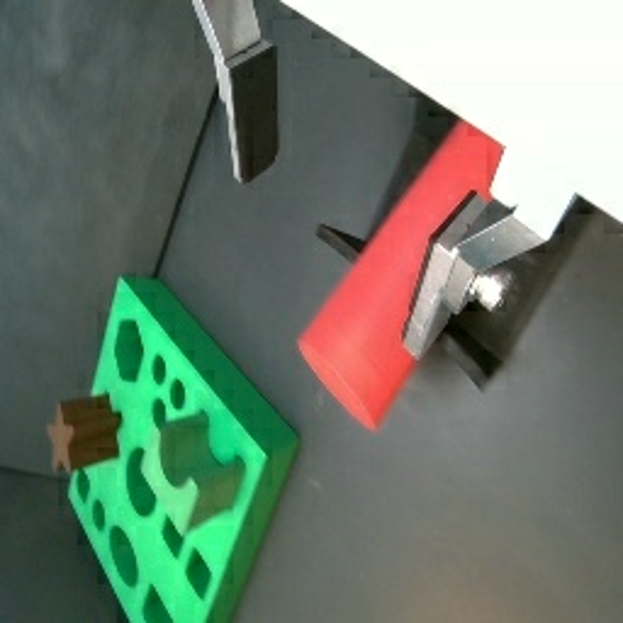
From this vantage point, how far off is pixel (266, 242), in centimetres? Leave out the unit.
36.0
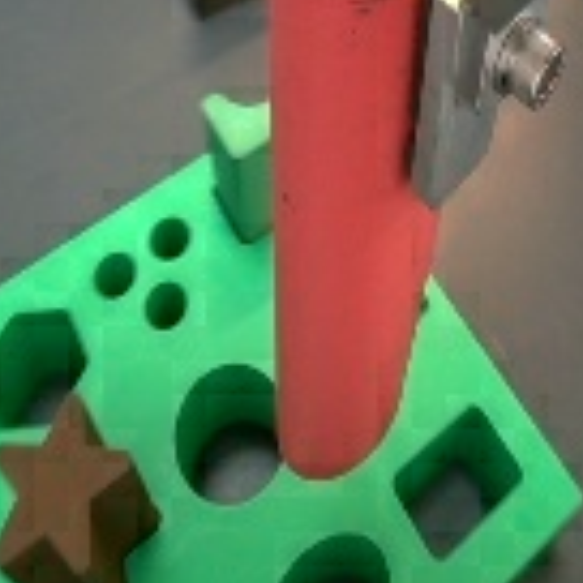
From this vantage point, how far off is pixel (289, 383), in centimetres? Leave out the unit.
20.4
